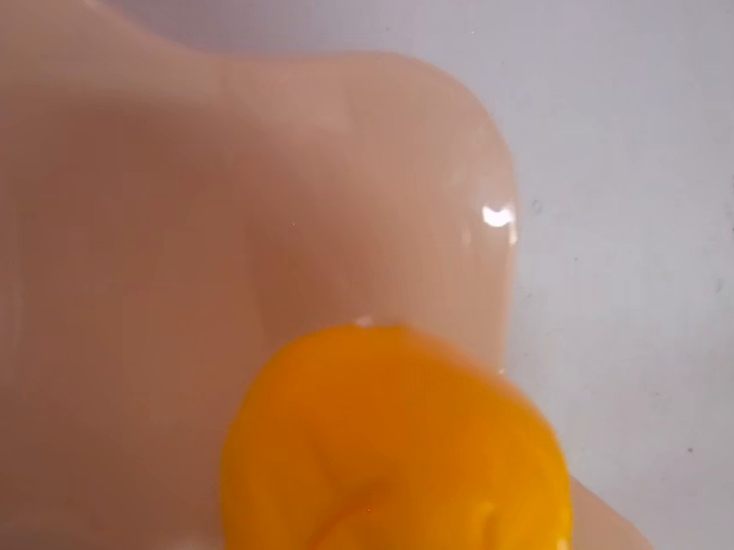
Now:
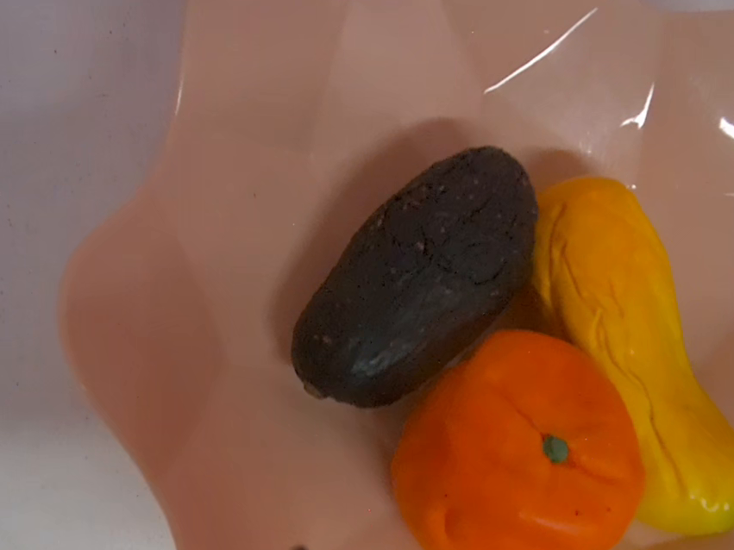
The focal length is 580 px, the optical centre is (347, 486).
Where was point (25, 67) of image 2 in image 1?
out of view
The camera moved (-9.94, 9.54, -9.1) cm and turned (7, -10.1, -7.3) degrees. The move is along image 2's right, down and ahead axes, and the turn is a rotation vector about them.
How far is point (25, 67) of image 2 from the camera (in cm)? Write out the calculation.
Match in image 1: out of view, so can't triangulate
Depth by eye ≈ 19.1 cm
